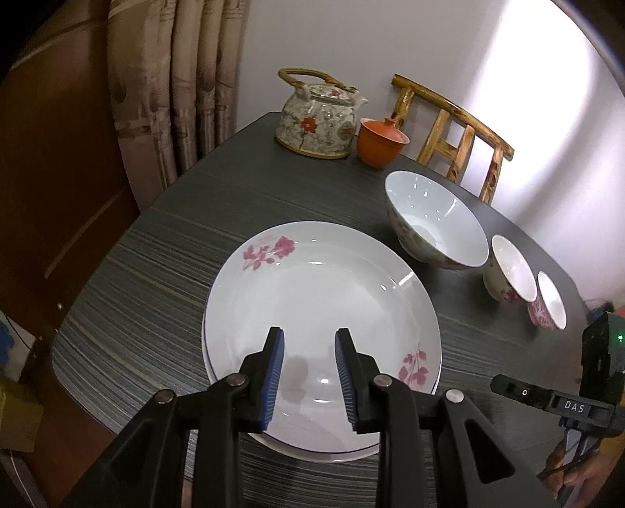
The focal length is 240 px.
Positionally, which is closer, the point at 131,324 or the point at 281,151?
the point at 131,324

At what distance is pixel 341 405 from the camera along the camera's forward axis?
139 millimetres

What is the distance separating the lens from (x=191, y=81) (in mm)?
454

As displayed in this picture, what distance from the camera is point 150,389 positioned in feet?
0.43

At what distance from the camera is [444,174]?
1.932 ft

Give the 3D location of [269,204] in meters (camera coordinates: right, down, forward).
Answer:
(-0.044, -0.075, 0.268)

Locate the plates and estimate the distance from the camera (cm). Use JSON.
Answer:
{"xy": [324, 297], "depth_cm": 19.3}

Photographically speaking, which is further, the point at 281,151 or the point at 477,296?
the point at 281,151

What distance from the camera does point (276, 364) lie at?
0.308ft

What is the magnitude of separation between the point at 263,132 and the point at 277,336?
0.39 m

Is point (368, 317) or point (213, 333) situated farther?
point (368, 317)

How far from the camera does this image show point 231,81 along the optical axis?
22.67 inches

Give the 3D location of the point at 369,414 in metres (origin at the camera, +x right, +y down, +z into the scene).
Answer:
(0.019, 0.046, 0.064)

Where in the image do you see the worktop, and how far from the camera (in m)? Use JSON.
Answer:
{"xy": [164, 281], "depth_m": 0.184}

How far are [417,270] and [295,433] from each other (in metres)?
0.22

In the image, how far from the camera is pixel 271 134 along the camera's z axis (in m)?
0.38

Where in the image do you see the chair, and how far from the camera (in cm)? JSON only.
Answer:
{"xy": [453, 129], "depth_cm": 49.3}

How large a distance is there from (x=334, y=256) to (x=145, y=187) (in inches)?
28.98

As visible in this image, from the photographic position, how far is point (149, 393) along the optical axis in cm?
13.0

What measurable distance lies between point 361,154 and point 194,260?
12.54 inches
